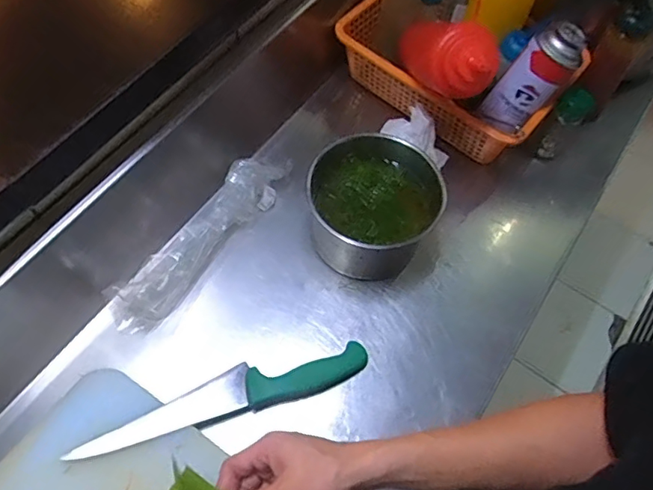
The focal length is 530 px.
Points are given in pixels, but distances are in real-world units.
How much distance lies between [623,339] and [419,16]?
3.910 ft

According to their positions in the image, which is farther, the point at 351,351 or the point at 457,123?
the point at 457,123

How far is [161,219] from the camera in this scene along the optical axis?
68.0cm

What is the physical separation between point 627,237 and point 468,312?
116.4cm

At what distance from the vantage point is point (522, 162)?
2.494ft

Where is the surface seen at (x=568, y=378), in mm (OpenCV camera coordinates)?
(660, 364, 1458)

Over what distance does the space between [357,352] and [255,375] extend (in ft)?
0.391

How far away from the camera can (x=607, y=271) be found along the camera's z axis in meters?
1.552

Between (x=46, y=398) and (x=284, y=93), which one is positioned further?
(x=284, y=93)

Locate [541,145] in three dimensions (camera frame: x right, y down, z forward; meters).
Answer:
(0.296, -0.137, 0.743)

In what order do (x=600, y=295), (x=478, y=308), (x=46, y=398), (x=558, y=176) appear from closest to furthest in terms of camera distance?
(x=46, y=398) → (x=478, y=308) → (x=558, y=176) → (x=600, y=295)

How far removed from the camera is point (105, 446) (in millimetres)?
528

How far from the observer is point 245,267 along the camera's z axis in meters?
0.668

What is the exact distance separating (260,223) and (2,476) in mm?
390

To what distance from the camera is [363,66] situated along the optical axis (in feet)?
2.509

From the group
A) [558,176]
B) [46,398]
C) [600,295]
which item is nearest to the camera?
[46,398]

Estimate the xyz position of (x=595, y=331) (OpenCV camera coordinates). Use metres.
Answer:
(0.757, 0.243, 1.507)

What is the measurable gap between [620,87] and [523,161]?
0.627 ft

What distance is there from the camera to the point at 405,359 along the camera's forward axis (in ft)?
2.036

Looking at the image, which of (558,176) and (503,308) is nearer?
(503,308)

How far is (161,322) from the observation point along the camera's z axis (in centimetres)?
63.8

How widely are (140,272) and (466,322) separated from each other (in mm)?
390

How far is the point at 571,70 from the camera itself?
63.3 centimetres
